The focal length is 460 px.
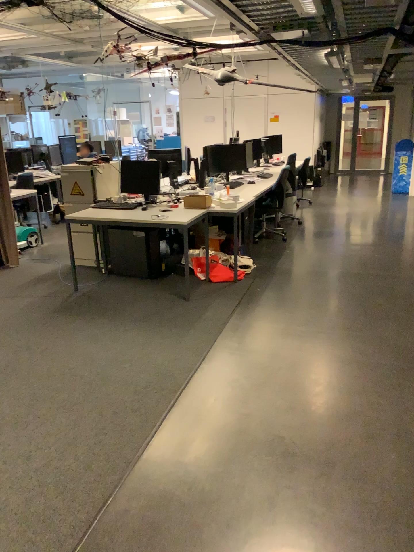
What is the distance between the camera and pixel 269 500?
1.91 meters

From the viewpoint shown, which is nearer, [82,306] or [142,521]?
[142,521]

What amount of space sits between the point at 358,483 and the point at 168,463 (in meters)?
0.84

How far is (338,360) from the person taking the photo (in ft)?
9.81

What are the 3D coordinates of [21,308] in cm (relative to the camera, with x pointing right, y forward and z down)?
(-161, 399, 33)

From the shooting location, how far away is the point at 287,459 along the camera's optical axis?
213 centimetres

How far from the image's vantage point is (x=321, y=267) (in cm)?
484

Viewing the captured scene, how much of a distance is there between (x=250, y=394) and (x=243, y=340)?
2.27 ft

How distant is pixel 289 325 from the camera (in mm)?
3533

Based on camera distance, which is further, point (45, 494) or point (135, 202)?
point (135, 202)

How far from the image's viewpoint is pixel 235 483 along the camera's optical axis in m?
2.00

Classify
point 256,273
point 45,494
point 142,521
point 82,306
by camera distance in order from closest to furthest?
1. point 142,521
2. point 45,494
3. point 82,306
4. point 256,273

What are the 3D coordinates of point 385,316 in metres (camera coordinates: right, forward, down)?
(1.40, 3.57, 0.37)

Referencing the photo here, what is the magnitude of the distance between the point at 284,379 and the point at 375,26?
2453mm

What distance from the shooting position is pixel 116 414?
2498 millimetres

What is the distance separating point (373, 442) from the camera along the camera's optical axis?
7.29 feet

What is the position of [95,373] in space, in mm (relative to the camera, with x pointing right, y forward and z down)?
(-708, 2924, 657)

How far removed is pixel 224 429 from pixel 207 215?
2.51 m

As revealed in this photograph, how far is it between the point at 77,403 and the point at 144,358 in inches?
24.0

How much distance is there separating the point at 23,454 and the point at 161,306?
1930 mm

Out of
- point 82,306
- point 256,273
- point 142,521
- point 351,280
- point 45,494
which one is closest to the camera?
point 142,521

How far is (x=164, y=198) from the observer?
16.1 ft

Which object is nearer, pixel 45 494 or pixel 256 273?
pixel 45 494
